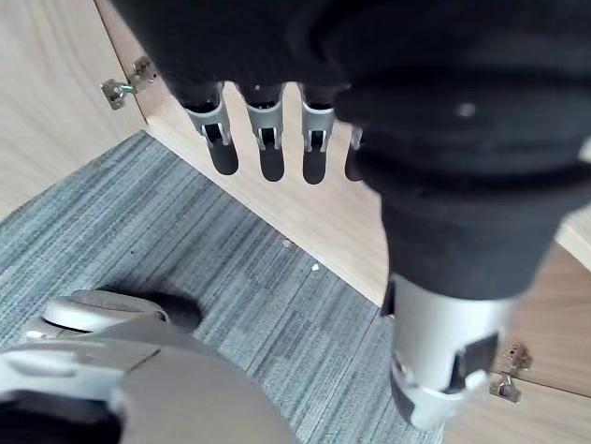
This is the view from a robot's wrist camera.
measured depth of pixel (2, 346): 0.477 metres
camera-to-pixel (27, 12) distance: 0.280 metres
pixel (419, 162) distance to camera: 0.047 metres
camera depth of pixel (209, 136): 0.152 metres
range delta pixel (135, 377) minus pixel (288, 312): -0.471 metres
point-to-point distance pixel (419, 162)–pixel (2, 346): 0.701 metres
